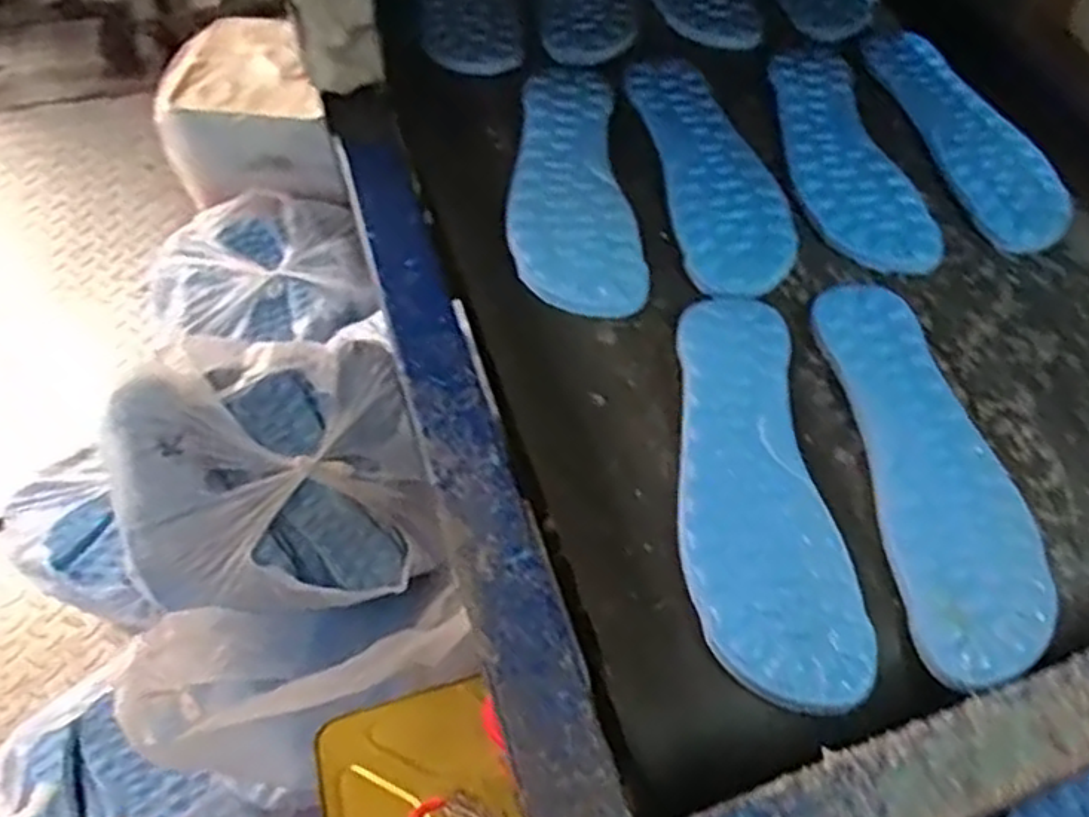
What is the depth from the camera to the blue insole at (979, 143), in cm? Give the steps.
Opposite edges: (901, 31), (1050, 248)
Real size parallel to the image plane ≈ 20.1 cm
Size in pixels = √((1050 - 901)² + (248 - 31)²) = 263 px
Focal length ≈ 860 px
Depth = focal length × real size / size in pixels = 860 × 20.1 / 263 = 65.7 cm
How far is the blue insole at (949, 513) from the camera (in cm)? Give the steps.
Opposite edges: (871, 284), (1000, 685)
Real size parallel to the image plane ≈ 23.4 cm
Size in pixels = √((1000 - 871)² + (685 - 284)²) = 421 px
Depth = focal length × real size / size in pixels = 860 × 23.4 / 421 = 47.8 cm
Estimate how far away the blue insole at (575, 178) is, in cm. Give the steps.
Opposite edges: (542, 69), (593, 318)
Real size parallel to the image plane ≈ 17.5 cm
Size in pixels = √((593 - 542)² + (318 - 69)²) = 254 px
Depth = focal length × real size / size in pixels = 860 × 17.5 / 254 = 59.3 cm
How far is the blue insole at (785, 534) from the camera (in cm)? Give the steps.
Opposite edges: (692, 304), (812, 715)
Real size parallel to the image plane ≈ 23.0 cm
Size in pixels = √((812 - 692)² + (715 - 304)²) = 428 px
Depth = focal length × real size / size in pixels = 860 × 23.0 / 428 = 46.2 cm
